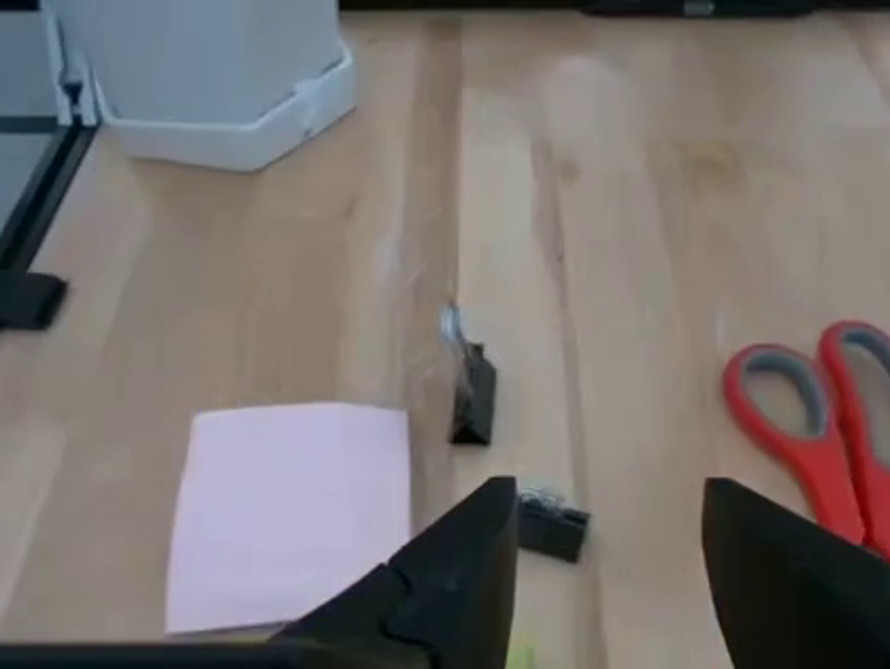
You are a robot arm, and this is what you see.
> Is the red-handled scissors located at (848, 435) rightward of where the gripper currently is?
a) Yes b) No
a) Yes
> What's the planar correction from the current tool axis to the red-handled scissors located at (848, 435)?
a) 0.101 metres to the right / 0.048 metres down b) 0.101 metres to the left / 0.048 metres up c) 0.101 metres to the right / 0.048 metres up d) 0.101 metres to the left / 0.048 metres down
a) 0.101 metres to the right / 0.048 metres down
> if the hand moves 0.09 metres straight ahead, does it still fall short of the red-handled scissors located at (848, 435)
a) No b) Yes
b) Yes
